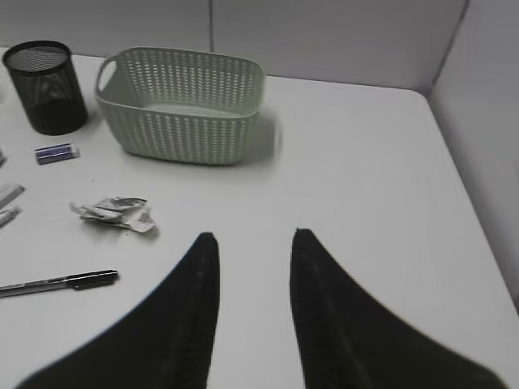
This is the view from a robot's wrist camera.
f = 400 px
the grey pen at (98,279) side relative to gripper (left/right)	Left
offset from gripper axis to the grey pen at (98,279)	Left 0.15m; down 0.18m
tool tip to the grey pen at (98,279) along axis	0.22m
